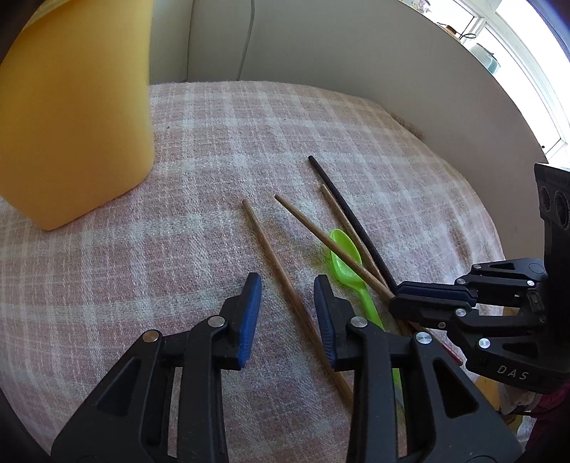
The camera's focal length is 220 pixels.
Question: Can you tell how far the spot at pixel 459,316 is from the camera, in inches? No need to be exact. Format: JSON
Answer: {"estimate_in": 3}

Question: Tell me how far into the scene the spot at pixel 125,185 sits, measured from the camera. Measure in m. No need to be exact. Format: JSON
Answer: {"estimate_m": 0.11}

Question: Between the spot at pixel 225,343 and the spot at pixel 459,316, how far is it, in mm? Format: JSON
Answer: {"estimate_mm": 120}

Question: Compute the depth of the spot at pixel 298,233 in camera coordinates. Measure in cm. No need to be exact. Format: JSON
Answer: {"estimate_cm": 14}

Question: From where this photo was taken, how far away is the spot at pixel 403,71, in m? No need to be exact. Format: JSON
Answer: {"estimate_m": 0.25}

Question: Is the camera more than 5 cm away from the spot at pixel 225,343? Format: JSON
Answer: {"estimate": true}

